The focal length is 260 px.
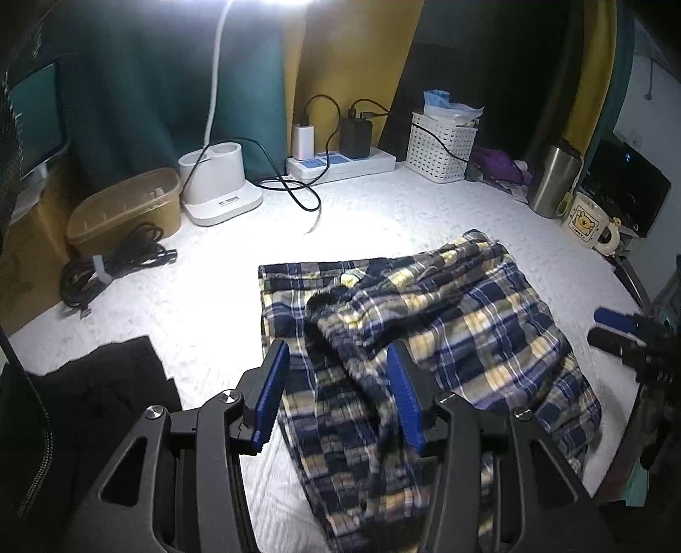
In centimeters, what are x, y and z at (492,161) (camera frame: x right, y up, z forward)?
(33.1, 25.4, 44.5)

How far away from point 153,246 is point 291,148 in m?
0.262

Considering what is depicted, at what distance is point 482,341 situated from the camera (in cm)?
15.4

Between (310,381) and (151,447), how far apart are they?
0.417 ft

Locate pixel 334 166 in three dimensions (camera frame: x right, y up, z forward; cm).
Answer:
(-0.6, 17.5, 37.8)

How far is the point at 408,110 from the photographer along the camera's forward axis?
1.275 feet

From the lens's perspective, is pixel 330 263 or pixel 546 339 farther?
pixel 330 263

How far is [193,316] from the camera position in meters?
0.197

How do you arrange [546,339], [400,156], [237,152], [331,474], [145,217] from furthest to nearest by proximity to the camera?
[400,156], [237,152], [145,217], [546,339], [331,474]

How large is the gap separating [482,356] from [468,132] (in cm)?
40.4

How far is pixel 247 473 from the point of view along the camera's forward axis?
123mm

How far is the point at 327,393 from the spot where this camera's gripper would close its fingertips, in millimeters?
31

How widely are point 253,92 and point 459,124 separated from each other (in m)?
0.326

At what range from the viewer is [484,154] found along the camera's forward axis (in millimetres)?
459

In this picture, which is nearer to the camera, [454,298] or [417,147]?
[454,298]

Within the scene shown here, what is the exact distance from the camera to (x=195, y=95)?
224 mm

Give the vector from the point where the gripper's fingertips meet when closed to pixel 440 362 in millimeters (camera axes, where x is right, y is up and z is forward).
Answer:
(65, -17, 19)

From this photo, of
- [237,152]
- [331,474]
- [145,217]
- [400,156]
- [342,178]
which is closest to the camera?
[331,474]

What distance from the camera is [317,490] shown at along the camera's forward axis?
0.111 metres

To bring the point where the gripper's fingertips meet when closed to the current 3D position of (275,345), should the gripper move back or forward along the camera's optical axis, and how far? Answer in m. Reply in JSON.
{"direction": "back", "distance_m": 0.023}

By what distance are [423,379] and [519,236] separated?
0.376 m

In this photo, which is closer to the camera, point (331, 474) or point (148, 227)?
point (331, 474)

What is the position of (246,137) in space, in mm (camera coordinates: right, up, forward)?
(-125, 195, 303)

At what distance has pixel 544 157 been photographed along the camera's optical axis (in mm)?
338

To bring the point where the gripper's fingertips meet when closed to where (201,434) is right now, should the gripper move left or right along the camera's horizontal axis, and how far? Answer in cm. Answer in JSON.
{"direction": "left", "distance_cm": 3.8}

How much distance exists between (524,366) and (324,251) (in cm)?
21.5

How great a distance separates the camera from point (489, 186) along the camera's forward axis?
45.2cm
